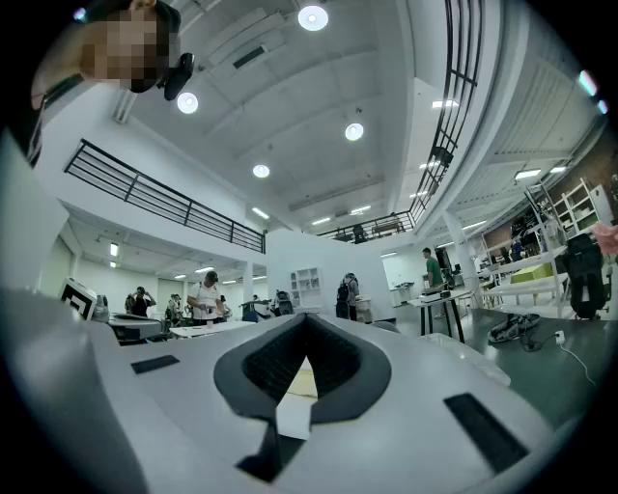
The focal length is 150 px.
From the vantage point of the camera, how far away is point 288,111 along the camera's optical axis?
11.689 feet

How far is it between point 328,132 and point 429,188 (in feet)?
12.513

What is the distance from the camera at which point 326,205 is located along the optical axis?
843.2cm

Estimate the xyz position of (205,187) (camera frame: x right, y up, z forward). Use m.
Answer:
(-3.352, 1.815, 3.967)

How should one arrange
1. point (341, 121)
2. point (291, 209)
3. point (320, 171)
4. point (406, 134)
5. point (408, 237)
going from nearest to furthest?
point (406, 134), point (341, 121), point (408, 237), point (320, 171), point (291, 209)

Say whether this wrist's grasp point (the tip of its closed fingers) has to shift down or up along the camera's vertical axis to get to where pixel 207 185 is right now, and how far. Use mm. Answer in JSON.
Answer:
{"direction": "up", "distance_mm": 1963}

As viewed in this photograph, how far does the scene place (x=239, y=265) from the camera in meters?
5.094

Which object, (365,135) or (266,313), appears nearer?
(266,313)

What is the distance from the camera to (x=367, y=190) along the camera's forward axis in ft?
24.207

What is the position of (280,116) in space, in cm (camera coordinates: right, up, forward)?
(-88.7, 402.5, 368.2)

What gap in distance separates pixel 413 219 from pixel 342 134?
172.06 inches

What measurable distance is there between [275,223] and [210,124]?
217.44 inches

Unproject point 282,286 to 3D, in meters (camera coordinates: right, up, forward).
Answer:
(-0.883, -1.435, 4.750)

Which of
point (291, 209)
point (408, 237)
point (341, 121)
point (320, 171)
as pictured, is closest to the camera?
point (341, 121)

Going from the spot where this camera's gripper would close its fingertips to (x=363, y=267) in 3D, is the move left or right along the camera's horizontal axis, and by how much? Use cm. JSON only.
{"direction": "right", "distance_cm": 163.5}

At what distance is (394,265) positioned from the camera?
580.3 centimetres

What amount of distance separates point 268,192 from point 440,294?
7.248 meters

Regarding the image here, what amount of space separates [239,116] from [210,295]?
5046 millimetres

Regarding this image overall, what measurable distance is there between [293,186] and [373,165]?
12.883 feet

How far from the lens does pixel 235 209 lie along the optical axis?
16.620 feet

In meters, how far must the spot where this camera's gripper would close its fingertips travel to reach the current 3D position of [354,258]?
4.449

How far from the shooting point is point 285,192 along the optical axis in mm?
7192

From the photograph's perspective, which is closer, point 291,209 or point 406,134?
point 406,134

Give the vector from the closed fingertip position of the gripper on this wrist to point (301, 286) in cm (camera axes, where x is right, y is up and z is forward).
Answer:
(-21.2, -129.8, 439.8)

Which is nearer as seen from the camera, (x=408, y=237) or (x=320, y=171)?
(x=408, y=237)

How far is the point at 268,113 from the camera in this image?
11.554 ft

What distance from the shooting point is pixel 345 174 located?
20.878ft
